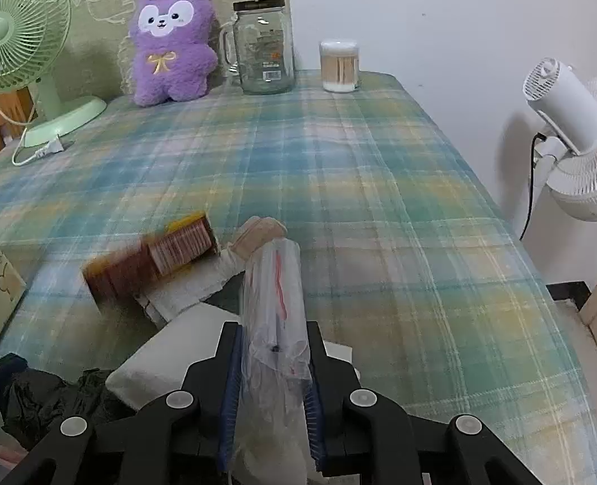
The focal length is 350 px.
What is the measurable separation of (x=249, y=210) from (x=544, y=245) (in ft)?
3.12

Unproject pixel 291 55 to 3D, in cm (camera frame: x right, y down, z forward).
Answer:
(-0.6, -26.9, 44.8)

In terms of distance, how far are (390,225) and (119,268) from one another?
173 millimetres

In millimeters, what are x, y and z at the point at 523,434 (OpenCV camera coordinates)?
(108, 89, 119)

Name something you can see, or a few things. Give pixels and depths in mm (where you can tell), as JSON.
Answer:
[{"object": "white fan", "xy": [591, 145]}, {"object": "red box", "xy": [154, 257], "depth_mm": 162}, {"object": "cotton swab tub", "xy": [338, 65], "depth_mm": 435}, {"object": "purple plush", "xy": [170, 39], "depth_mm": 416}, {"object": "green fan", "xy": [8, 23]}, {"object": "glass jar", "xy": [262, 47]}]

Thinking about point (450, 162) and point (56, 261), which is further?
point (450, 162)

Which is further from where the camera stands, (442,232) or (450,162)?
(450,162)

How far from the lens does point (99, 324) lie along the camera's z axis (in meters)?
0.18

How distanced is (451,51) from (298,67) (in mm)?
282

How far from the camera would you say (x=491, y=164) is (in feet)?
2.18

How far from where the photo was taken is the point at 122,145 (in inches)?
14.51

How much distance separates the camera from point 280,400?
91 mm

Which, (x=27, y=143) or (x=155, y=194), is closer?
(x=155, y=194)

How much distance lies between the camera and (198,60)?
1.471ft

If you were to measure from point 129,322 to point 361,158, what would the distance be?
0.23 meters

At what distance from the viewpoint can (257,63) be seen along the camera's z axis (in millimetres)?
432

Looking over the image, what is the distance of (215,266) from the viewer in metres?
0.18

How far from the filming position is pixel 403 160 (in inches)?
11.84
